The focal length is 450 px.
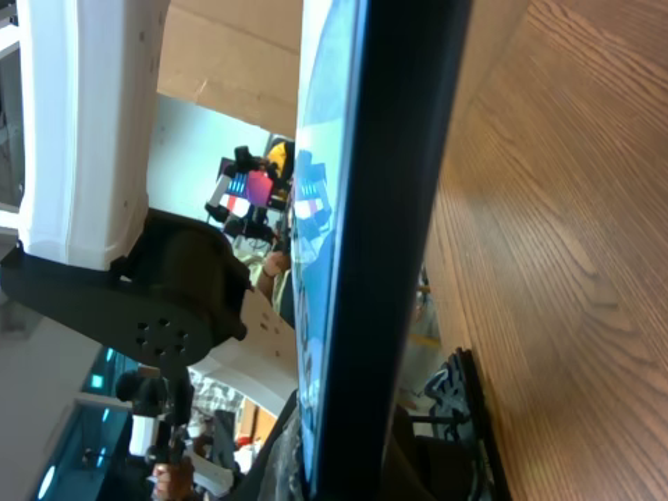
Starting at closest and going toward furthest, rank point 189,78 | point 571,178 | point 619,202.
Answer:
point 619,202 < point 571,178 < point 189,78

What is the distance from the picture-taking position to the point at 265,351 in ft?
1.08

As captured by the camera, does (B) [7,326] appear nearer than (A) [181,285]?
No

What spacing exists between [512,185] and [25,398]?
15.230ft

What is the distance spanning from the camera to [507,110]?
65.3 centimetres

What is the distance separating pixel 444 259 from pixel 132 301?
533mm

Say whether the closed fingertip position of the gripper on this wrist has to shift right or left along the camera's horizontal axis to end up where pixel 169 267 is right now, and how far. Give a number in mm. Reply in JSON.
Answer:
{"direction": "left", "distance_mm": 106}

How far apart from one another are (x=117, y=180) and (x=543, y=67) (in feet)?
1.86

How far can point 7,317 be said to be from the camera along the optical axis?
4.10 m

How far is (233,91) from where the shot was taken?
764 millimetres

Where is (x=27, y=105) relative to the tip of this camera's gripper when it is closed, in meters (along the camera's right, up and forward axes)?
(-0.148, 0.104, 0.122)

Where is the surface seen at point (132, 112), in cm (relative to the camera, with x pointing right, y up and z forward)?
(-9.9, 6.9, 22.5)

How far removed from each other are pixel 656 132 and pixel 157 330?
438mm

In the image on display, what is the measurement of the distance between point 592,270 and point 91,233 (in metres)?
0.42

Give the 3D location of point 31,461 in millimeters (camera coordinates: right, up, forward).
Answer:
(-2507, -1748, 3784)

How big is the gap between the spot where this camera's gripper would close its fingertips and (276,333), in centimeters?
26.3

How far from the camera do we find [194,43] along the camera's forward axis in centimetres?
72.6

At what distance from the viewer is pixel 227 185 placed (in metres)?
2.49

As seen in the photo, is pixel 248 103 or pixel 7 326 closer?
pixel 248 103

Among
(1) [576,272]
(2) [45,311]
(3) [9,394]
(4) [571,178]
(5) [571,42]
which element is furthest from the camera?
(3) [9,394]

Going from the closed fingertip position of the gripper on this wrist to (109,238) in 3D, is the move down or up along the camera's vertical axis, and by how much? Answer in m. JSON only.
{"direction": "up", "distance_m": 0.041}

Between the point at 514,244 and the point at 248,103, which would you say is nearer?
the point at 514,244

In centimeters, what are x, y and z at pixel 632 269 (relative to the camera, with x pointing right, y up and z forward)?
(25.6, -1.6, 37.8)

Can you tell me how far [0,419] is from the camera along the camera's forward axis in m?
3.80

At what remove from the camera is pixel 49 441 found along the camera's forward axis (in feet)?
12.77

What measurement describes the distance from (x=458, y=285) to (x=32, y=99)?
55.9 cm

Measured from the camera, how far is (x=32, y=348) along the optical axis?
4142mm
